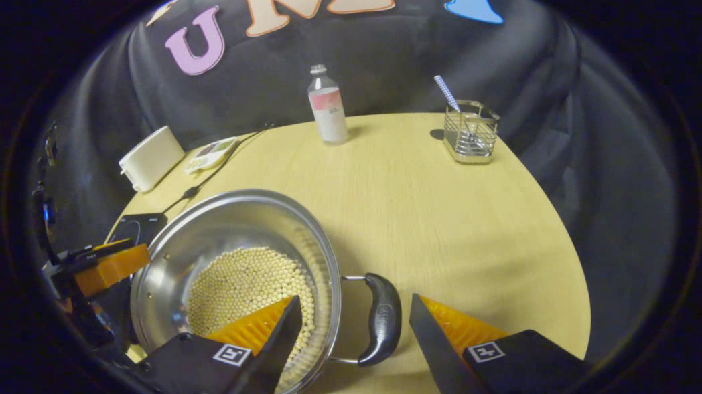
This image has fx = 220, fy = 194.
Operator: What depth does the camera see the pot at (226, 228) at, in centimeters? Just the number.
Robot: 23.7
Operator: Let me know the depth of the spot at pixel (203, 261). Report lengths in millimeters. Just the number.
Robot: 228
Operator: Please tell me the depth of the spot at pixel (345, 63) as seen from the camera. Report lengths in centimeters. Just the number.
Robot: 45.0
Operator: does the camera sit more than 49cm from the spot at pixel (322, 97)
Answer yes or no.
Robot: no
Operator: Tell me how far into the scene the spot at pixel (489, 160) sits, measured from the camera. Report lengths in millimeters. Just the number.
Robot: 318
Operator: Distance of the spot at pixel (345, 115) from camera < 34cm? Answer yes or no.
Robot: no
